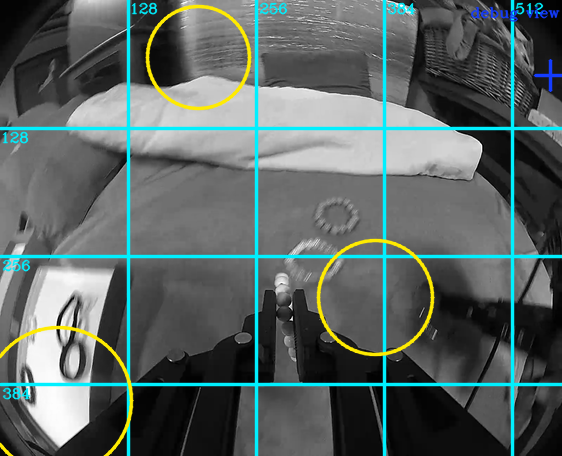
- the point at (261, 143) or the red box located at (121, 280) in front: the red box located at (121, 280)
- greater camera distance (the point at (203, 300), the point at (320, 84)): the point at (320, 84)
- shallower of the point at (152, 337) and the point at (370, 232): the point at (152, 337)
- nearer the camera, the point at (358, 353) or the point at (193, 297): the point at (358, 353)
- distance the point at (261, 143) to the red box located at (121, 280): 0.27 meters
